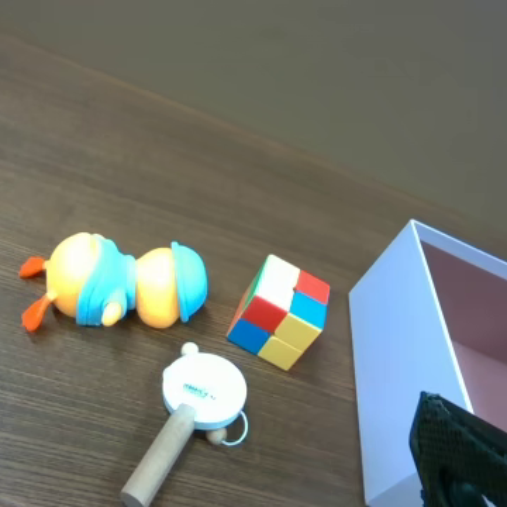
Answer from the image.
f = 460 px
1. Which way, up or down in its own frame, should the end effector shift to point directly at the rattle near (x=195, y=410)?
It's down in the gripper's frame.
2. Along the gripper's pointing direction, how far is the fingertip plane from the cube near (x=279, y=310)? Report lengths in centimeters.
Around 17.7cm forward.
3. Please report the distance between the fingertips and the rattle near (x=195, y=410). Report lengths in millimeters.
Around 171mm, I'd say.
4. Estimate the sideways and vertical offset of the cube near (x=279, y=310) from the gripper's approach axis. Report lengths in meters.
It's 0.055m to the right and 0.089m down.
